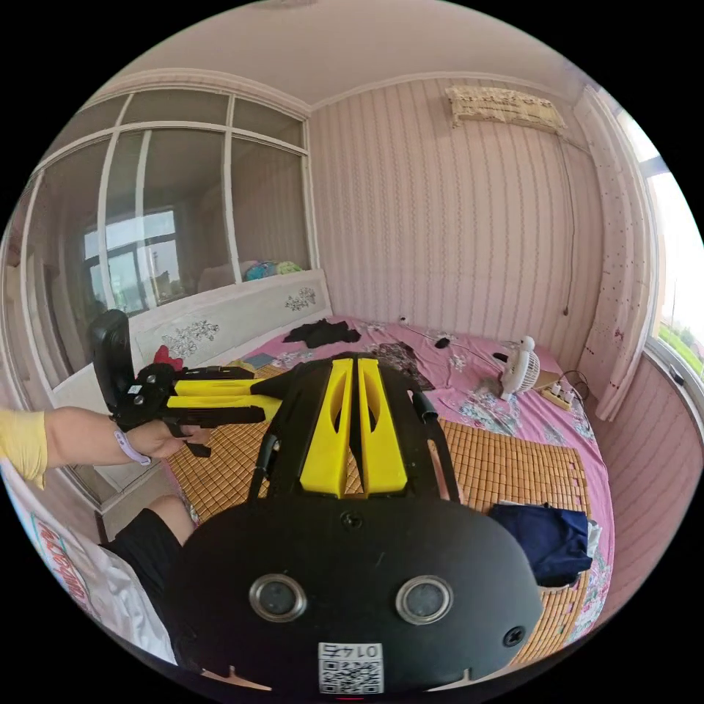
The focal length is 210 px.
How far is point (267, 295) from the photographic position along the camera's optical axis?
1.465 meters

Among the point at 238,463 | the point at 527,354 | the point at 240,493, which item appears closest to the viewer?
the point at 240,493

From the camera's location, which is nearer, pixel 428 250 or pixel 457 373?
pixel 457 373

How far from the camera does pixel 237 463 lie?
59.3 centimetres

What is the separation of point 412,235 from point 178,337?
179.8 cm

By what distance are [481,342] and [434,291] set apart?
0.545m

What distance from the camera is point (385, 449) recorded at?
67mm

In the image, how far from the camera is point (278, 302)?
1.551 m

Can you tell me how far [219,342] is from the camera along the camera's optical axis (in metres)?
1.187

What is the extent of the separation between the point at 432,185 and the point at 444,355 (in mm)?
1295

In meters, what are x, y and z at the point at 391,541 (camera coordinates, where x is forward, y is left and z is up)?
(0.038, -0.009, -0.045)

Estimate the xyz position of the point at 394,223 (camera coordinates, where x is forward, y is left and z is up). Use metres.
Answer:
(1.444, -0.339, 1.101)

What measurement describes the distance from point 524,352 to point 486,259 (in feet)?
2.943

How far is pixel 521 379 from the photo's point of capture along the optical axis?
704mm

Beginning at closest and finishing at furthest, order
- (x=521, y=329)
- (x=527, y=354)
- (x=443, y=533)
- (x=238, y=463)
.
1. (x=443, y=533)
2. (x=238, y=463)
3. (x=527, y=354)
4. (x=521, y=329)

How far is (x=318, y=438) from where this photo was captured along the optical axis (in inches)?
2.80

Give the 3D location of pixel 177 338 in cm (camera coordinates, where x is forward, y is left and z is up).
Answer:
(94.9, 104.3, 11.9)

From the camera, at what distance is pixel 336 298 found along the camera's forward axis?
2.037 meters

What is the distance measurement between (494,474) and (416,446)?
69.2 centimetres

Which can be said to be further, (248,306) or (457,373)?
(248,306)

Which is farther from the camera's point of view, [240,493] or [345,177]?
[345,177]

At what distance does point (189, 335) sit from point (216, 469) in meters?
0.868

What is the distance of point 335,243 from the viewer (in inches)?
70.01
